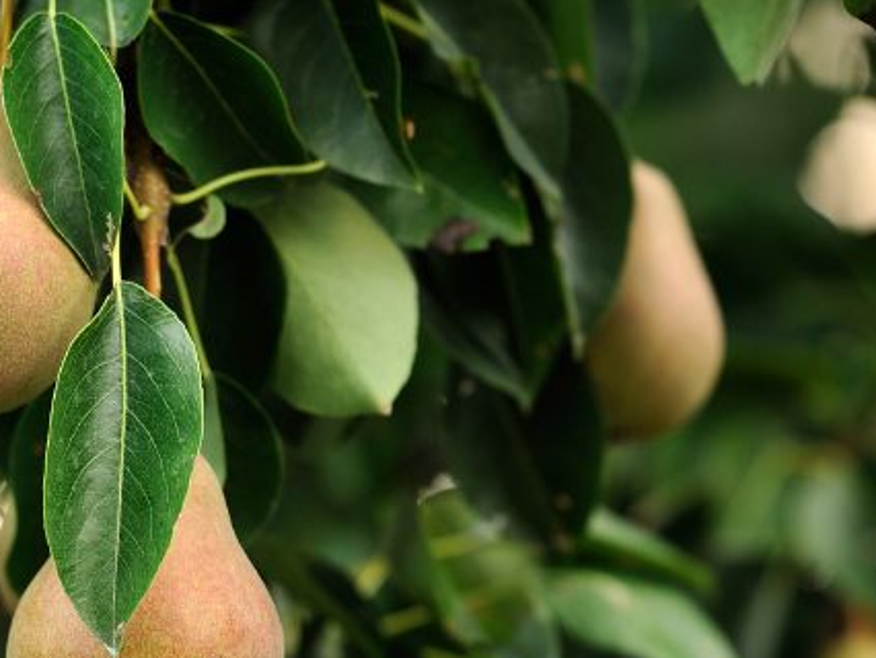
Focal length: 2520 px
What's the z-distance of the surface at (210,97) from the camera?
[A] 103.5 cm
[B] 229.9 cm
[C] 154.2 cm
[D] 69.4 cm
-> [D]
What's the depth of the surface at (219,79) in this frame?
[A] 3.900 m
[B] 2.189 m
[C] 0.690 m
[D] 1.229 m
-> [C]
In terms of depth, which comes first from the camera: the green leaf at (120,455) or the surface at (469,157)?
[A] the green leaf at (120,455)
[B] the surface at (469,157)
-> [A]
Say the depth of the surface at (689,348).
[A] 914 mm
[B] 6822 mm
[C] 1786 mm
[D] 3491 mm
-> [A]
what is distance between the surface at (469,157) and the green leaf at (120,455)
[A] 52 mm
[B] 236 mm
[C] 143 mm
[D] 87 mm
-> [B]
